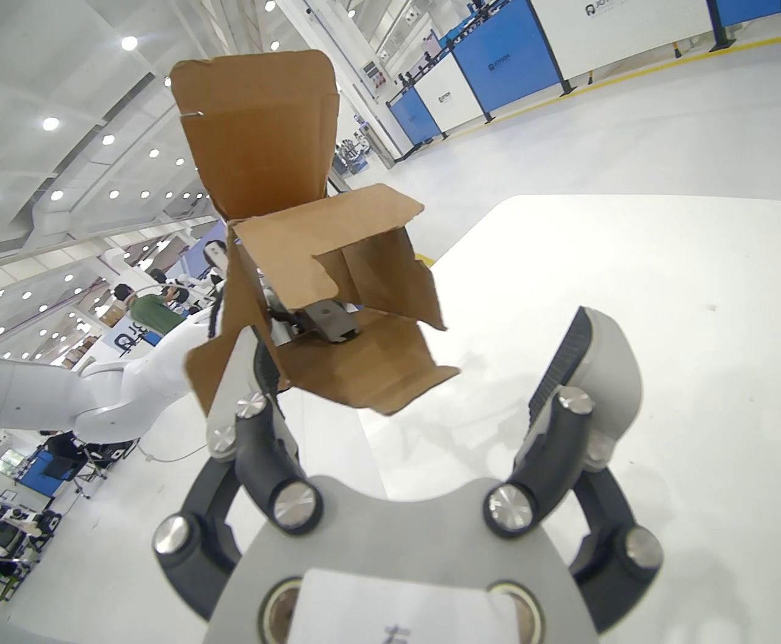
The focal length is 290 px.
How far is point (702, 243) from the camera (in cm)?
35.3
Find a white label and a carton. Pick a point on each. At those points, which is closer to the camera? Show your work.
White label: at (337, 607), depth: about 4.5 cm
Carton: at (259, 119), depth: about 12.7 cm
Compare the depths: 4.5 < 12.7
Closer: white label
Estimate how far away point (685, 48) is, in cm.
204.5
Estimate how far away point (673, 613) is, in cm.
17.7
